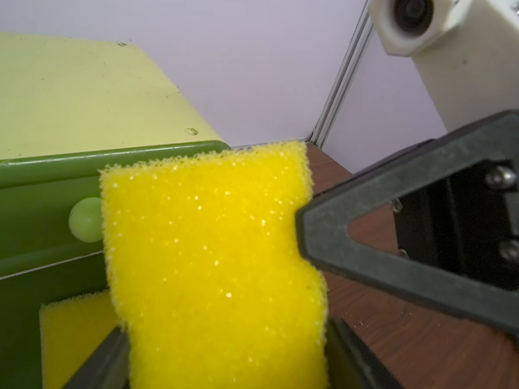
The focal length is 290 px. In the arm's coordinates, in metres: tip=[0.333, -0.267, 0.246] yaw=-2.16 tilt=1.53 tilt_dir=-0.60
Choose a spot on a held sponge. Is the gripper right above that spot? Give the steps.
Held sponge: at (217, 258)
Spot straight below the gripper: (228, 320)
Gap right in the image: about -0.009 m
Gap up in the image: about -0.004 m
Image right, in the arm's axes = (cos(yaw), sin(yaw)) = (cos(-2.16), sin(-2.16)) = (-0.556, -0.831)
Image up, in the arm's axes = (-sin(yaw), cos(yaw)) = (0.831, -0.556)
Move = gap right * image right + gap up * image up = -0.009 * (-0.556, -0.831) + (-0.004) * (0.831, -0.556) = (0.002, 0.010) m
Goal = tip + move = (0.333, -0.267) + (0.002, 0.010) = (0.335, -0.257) m
Distance to move = sqrt(0.002^2 + 0.010^2) = 0.010 m
Lined up (within 0.02 m)? 0.010 < 0.02, so yes
